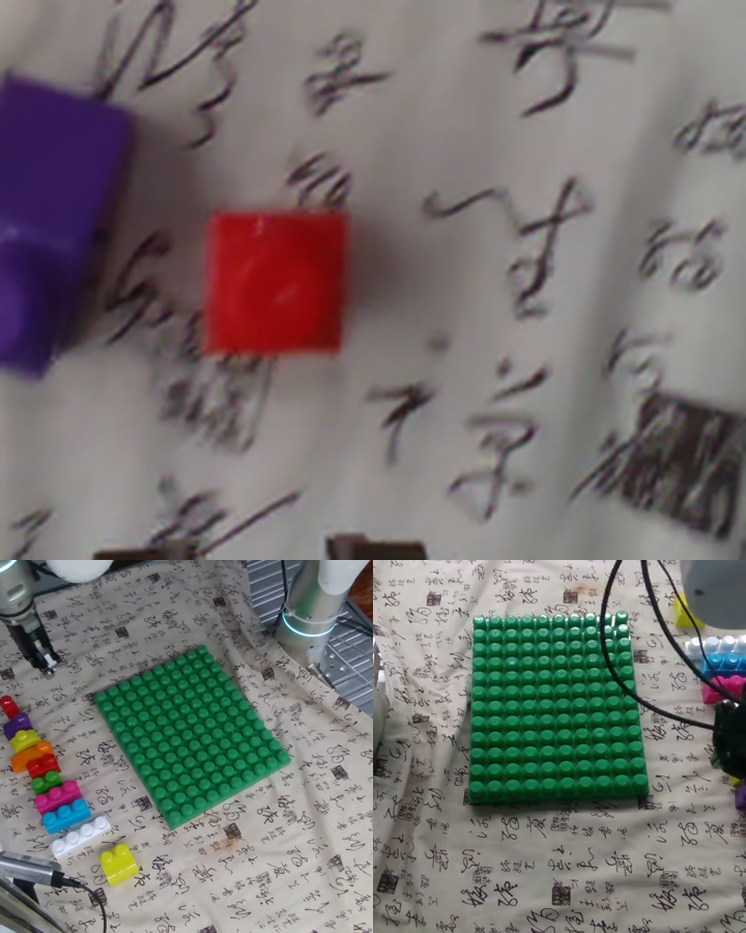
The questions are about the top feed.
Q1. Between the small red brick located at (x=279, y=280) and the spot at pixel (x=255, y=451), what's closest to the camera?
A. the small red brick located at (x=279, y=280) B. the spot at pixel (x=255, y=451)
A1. A

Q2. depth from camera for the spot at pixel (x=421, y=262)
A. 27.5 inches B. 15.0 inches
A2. B

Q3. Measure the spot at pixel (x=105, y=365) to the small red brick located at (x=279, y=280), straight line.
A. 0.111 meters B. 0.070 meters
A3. B

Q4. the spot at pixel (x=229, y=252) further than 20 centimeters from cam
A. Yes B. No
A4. A

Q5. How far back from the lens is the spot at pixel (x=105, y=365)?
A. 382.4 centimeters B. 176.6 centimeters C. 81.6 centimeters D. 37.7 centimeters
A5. D

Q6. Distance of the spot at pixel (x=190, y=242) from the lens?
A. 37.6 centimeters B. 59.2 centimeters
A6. A

